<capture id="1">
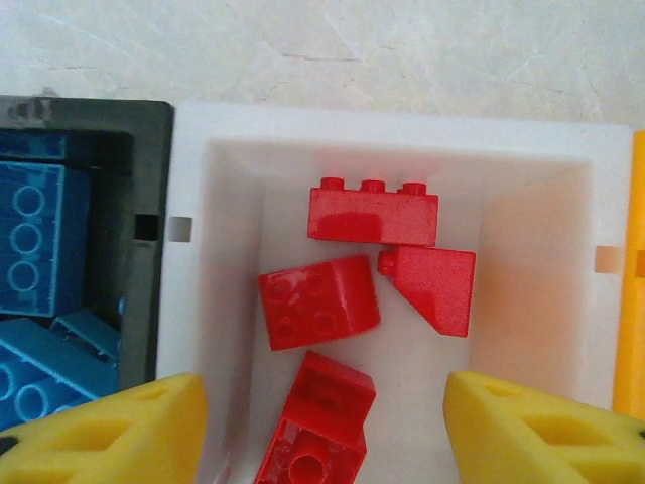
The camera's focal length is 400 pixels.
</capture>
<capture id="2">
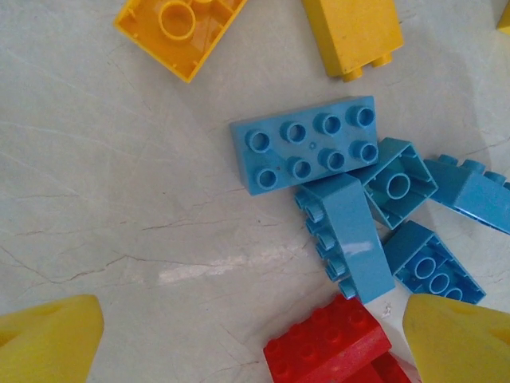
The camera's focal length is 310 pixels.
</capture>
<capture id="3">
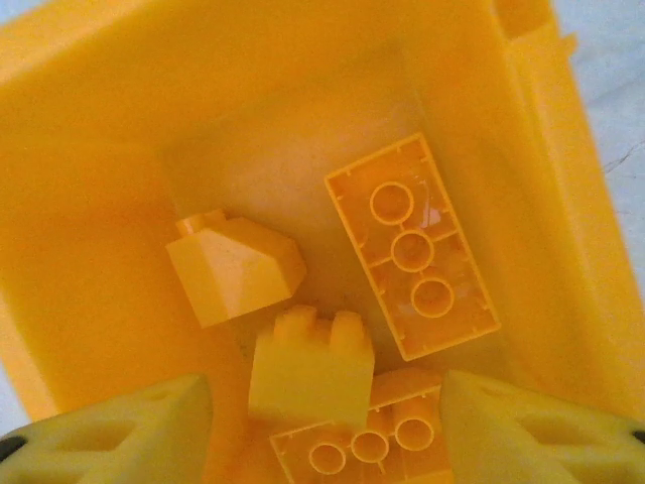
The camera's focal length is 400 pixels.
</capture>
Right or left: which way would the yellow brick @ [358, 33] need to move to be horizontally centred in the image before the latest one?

left

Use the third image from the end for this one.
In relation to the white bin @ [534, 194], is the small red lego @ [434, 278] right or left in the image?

left

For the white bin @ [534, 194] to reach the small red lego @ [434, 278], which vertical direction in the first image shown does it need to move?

down

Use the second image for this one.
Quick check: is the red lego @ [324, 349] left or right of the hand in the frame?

right

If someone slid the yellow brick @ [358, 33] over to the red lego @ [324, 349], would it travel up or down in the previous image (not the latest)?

down

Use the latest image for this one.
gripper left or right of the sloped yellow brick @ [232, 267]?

right

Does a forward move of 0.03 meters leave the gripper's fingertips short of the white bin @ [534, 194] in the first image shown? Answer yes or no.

yes

